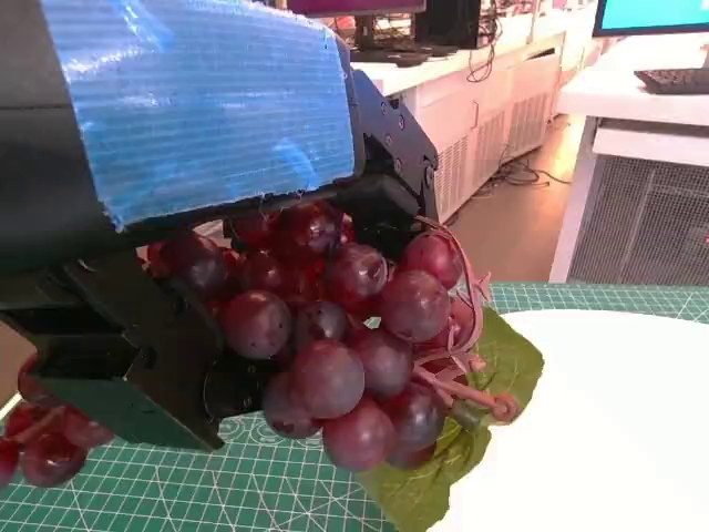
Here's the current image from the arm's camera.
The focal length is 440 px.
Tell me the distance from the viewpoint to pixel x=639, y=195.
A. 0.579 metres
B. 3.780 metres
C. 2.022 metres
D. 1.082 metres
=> D
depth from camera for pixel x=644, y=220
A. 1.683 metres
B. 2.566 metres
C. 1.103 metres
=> C
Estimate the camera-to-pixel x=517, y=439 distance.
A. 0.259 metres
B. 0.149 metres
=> A
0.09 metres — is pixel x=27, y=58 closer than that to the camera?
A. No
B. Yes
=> B
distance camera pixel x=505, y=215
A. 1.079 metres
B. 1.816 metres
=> B
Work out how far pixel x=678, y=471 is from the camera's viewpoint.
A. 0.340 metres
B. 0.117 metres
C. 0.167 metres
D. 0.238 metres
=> D
